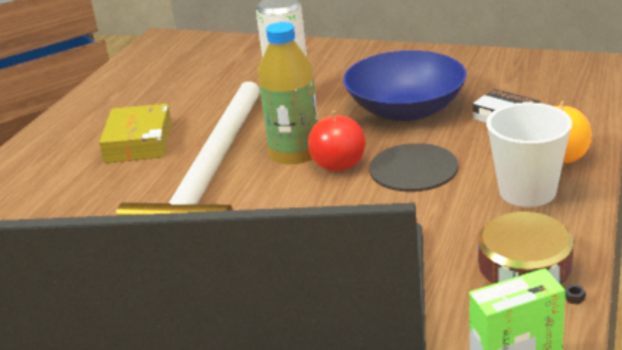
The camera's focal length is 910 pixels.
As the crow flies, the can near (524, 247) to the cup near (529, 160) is 11.1 cm.
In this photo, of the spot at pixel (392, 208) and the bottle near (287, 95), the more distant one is the bottle near (287, 95).
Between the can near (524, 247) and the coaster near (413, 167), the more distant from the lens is the coaster.
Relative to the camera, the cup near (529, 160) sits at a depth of 86.6 cm.
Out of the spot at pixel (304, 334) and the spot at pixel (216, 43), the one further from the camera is the spot at pixel (216, 43).
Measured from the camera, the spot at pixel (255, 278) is 58.1 cm away.
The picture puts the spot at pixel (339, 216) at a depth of 53.5 cm.
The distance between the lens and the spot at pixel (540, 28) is 130.8 cm.
